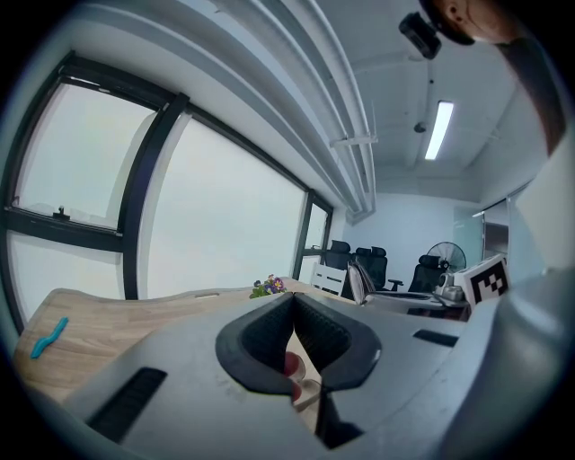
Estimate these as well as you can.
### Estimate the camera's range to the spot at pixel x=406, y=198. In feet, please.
8.5 feet

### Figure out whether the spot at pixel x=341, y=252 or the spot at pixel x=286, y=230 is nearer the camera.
The spot at pixel x=286, y=230

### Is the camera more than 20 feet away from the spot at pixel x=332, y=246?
No

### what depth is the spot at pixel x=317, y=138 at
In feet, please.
3.7 feet

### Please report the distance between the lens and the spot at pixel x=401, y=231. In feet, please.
8.5 feet

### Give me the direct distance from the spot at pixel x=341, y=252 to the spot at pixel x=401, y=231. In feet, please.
6.4 feet

